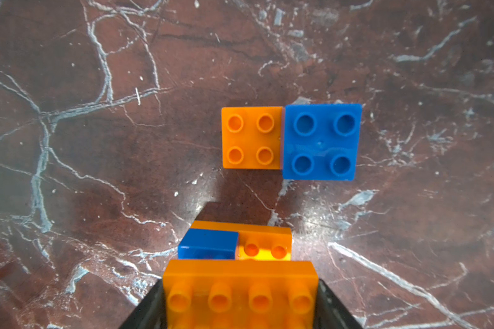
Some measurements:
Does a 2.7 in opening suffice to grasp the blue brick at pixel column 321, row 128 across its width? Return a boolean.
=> true
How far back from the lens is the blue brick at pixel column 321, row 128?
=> 0.090 m
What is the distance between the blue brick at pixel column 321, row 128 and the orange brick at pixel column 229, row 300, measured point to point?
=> 0.076 m
